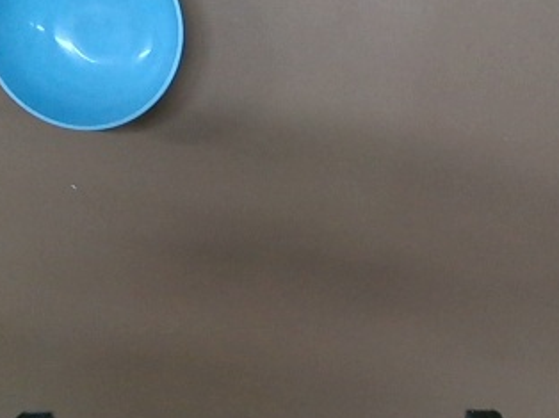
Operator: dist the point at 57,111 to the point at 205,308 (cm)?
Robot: 19.1 cm
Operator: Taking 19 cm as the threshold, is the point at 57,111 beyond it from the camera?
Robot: Yes
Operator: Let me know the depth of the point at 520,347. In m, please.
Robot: 0.556 m
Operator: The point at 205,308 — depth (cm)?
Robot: 55.7 cm
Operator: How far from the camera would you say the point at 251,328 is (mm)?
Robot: 561 mm
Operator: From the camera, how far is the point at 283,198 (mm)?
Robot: 530 mm
